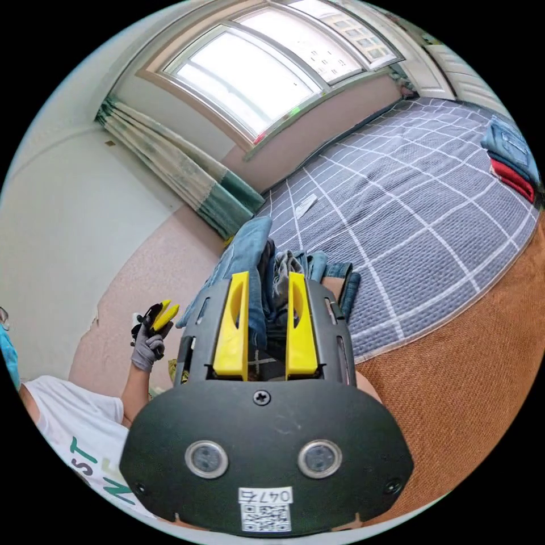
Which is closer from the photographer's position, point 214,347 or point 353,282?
point 214,347

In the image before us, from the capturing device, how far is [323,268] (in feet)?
1.241

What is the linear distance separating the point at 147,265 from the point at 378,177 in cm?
126.8

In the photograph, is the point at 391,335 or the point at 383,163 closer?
the point at 391,335

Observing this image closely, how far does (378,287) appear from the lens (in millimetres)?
306

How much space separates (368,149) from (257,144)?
85.9cm

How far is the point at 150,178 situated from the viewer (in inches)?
37.54

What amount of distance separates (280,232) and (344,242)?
0.373 meters

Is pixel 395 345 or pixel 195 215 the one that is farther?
pixel 195 215

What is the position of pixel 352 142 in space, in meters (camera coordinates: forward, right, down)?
(0.794, 0.533, -0.935)

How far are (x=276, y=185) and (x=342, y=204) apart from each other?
94.0cm

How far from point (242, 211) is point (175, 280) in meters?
0.723

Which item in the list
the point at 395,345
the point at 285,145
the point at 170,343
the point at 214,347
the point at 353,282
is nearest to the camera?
the point at 214,347

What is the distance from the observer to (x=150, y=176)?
3.156 ft

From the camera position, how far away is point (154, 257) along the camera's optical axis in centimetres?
84.7

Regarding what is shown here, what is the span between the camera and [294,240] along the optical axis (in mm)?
628

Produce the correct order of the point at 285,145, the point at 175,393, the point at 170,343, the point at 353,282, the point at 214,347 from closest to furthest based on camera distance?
the point at 175,393 < the point at 214,347 < the point at 353,282 < the point at 170,343 < the point at 285,145

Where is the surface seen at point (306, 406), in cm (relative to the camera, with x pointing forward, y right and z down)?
(4.1, 1.0, 4.2)

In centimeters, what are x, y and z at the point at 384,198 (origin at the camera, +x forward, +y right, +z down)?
(41.1, 35.3, -25.6)

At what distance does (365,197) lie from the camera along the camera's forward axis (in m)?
0.473

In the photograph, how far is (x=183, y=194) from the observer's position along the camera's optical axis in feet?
3.653

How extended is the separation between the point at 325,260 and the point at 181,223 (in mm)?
1195

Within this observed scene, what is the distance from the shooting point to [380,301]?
0.290m
